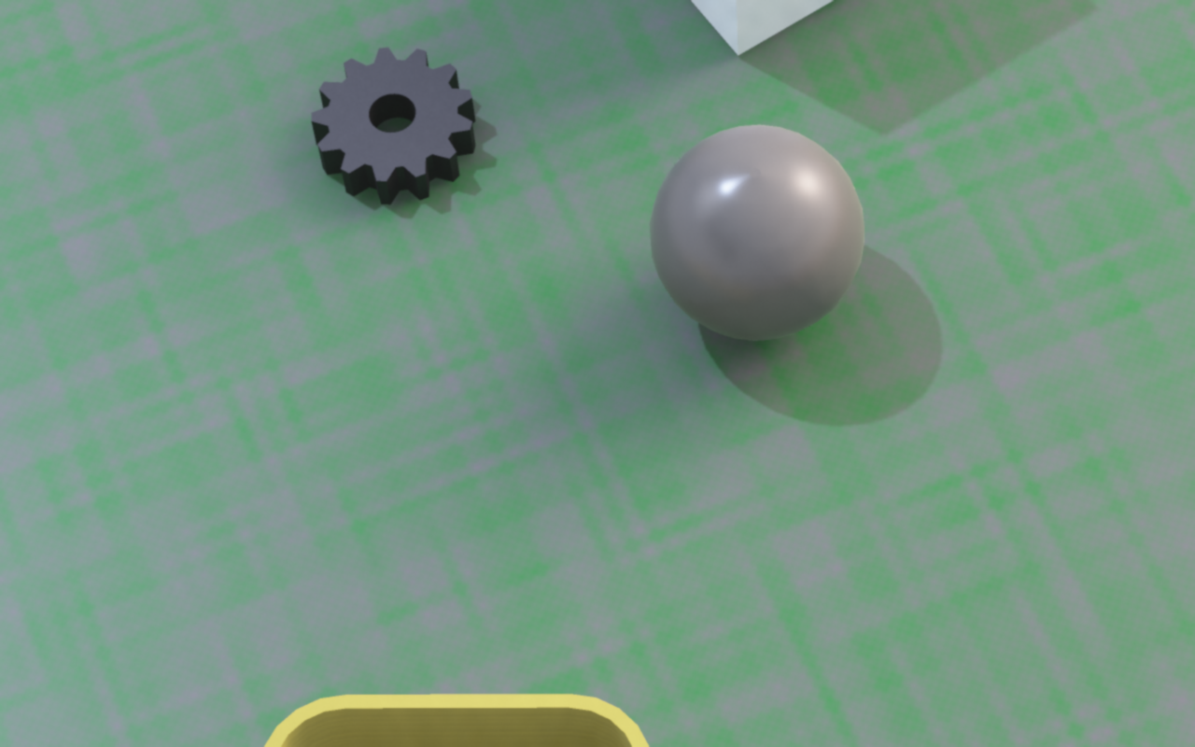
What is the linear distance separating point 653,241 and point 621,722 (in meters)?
0.105

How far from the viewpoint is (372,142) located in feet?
2.469

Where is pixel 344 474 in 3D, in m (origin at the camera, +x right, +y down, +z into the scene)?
(-0.050, 0.020, 0.723)

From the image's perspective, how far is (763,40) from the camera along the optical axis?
0.770 meters

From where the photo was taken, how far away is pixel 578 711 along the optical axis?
26.16 inches

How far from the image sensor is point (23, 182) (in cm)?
76.3

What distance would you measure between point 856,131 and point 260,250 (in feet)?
0.417

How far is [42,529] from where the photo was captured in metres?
0.720

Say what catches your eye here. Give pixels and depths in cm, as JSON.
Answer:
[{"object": "ball", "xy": [756, 232], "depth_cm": 70.0}]

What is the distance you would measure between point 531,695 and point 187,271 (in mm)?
137

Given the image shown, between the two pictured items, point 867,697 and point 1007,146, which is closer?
point 867,697

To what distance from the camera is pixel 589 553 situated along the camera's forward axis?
0.711m

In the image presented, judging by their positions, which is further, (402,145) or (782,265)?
(402,145)

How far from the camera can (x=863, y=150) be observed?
756 mm

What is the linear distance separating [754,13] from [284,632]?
0.166 m

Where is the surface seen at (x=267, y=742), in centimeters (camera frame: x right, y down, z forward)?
(-6.0, 6.8, 66.4)

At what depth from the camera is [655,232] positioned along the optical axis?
2.343 ft

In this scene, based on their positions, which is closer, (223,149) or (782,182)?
(782,182)
